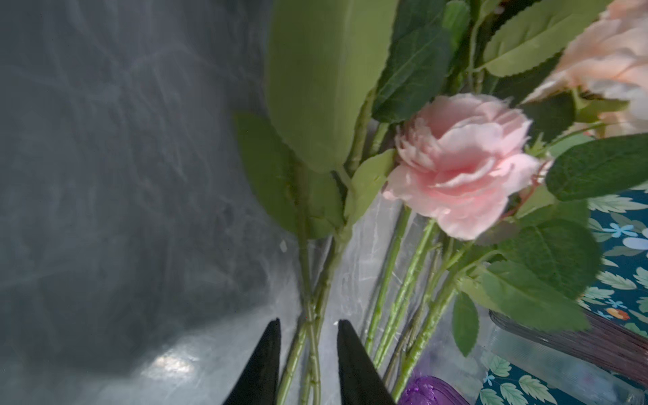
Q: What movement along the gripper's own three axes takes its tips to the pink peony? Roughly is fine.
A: right: 0.07 m, up: 0.06 m and forward: 0.04 m
